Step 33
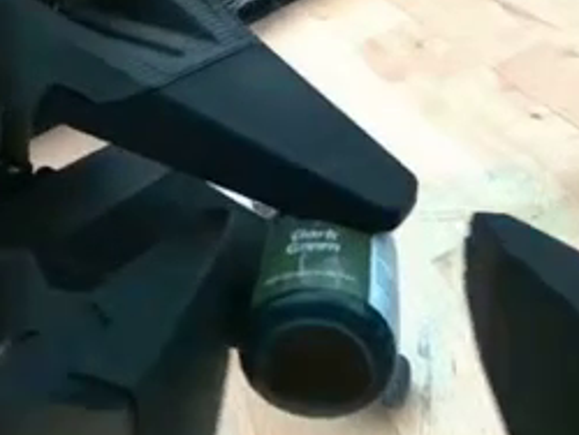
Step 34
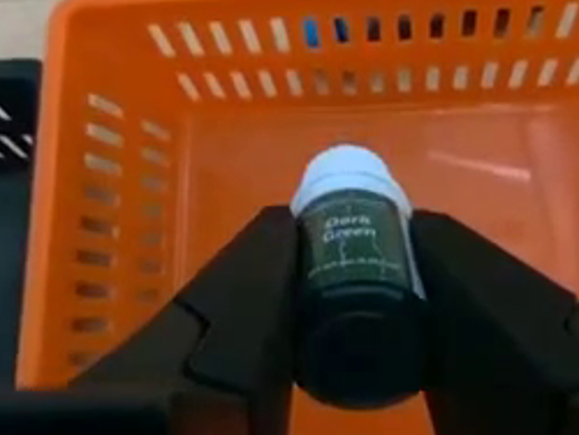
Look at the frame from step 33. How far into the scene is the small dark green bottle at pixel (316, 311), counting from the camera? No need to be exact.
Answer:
3 in
